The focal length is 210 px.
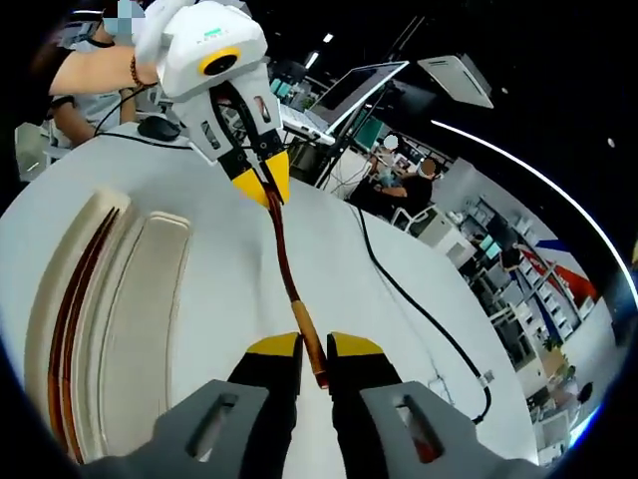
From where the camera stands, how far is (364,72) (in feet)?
1.39

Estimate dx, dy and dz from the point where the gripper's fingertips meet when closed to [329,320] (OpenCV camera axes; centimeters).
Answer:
(0.3, 3.0, 8.0)

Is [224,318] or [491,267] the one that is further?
[491,267]

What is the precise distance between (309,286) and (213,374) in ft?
0.47

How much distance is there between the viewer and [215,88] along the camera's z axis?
0.12 meters

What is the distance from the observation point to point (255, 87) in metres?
0.13

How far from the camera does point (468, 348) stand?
1.006 ft

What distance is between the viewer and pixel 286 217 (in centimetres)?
32.2

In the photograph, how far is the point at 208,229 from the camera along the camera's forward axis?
21.2cm

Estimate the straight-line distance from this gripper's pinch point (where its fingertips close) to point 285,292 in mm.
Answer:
89

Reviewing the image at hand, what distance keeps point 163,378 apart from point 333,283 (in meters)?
0.21

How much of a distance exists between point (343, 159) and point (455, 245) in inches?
90.44

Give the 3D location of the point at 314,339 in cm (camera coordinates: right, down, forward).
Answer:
(-0.1, 6.0, 11.6)

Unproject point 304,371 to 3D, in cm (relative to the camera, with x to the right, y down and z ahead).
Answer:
(-0.9, 10.9, 14.9)

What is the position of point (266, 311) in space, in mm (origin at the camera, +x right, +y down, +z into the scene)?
(-44, 65, 177)

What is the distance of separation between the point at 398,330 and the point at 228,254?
0.23 metres

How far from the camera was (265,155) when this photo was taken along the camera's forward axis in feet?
0.54

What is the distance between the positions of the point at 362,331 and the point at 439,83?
364.6 centimetres

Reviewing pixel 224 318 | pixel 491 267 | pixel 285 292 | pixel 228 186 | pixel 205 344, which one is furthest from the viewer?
pixel 491 267

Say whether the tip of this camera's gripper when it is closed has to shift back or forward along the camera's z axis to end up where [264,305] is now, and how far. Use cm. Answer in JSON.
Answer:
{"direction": "forward", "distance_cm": 5.3}

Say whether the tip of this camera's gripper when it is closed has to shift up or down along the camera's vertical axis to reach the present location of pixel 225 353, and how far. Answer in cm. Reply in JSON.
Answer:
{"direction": "down", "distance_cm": 2.8}

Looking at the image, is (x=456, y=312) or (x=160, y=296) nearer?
(x=160, y=296)

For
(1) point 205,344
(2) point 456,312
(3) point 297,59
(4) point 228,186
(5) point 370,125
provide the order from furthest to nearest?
(3) point 297,59
(5) point 370,125
(2) point 456,312
(4) point 228,186
(1) point 205,344

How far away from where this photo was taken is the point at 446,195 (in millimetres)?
4237

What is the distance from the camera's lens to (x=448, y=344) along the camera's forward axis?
11.17 inches

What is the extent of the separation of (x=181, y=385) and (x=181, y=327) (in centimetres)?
4.5

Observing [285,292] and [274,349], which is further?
[285,292]
